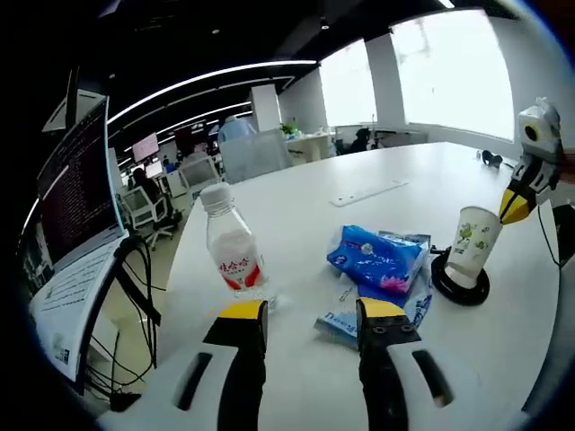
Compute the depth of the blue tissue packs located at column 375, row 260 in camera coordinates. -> 25.3 cm
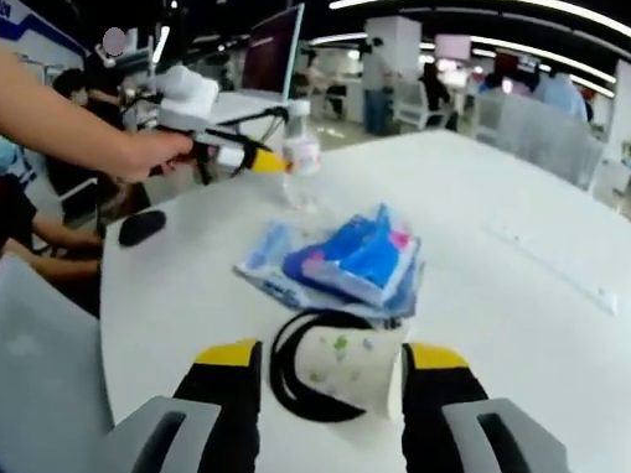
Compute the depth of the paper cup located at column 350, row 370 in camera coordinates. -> 15.1 cm
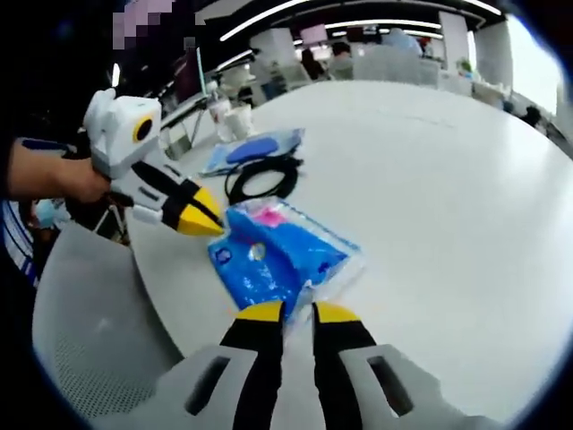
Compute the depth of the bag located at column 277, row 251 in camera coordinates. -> 15.8 cm
